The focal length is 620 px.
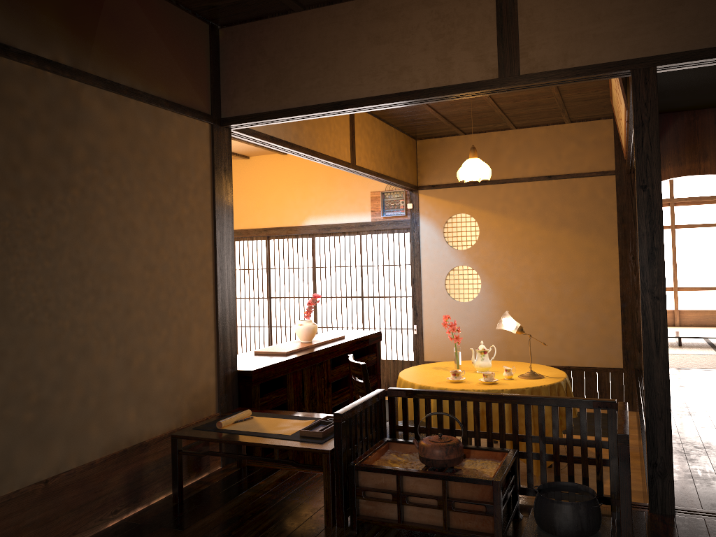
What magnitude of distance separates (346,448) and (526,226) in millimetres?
4583

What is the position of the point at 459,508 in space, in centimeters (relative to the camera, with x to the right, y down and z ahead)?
(40, 103, 248)

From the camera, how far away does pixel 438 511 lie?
2.51 meters

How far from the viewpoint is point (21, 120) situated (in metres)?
2.48

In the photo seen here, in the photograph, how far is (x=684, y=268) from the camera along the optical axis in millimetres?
13678

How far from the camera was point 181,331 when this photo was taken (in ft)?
10.9

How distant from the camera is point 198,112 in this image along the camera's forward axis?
11.5 ft

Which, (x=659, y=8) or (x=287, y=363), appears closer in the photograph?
(x=659, y=8)

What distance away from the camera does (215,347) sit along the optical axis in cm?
361

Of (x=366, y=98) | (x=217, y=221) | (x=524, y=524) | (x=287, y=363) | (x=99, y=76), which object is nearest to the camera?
(x=524, y=524)

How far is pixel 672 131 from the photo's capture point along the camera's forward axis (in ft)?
20.5

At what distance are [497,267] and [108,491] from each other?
499 centimetres

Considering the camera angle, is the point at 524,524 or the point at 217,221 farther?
the point at 217,221

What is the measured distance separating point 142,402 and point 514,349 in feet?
15.5

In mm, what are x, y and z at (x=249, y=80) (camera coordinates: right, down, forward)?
(-634, -1001, 3640)

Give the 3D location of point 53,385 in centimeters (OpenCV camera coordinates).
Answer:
(-127, 56, 258)

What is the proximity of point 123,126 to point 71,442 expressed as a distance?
4.81 ft

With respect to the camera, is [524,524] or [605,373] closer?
[524,524]

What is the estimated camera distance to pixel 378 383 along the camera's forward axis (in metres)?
5.67

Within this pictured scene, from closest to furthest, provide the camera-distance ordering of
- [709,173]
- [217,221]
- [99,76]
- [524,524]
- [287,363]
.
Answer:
[524,524] < [99,76] < [217,221] < [287,363] < [709,173]

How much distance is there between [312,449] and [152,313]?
1.08m

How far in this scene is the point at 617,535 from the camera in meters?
2.56

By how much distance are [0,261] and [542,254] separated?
5507 millimetres
